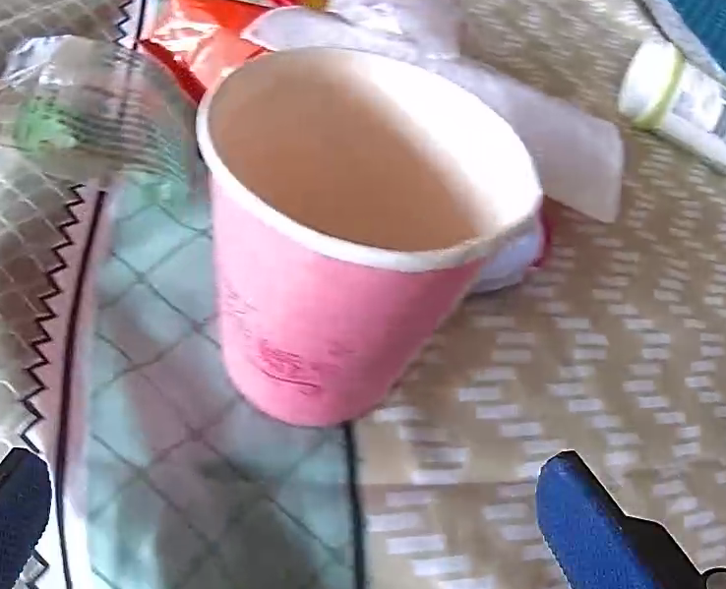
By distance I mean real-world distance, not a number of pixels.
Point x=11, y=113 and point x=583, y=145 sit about 20cm from each other.
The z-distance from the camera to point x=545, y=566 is 16cm.
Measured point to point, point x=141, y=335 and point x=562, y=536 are 13cm apart.
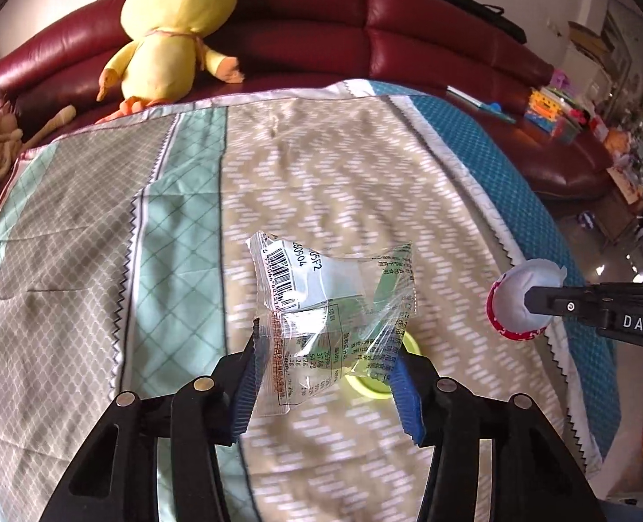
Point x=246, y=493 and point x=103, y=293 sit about 19cm from each other.
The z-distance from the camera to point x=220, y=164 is 26cm.
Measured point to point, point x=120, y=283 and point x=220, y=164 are 16cm apart.
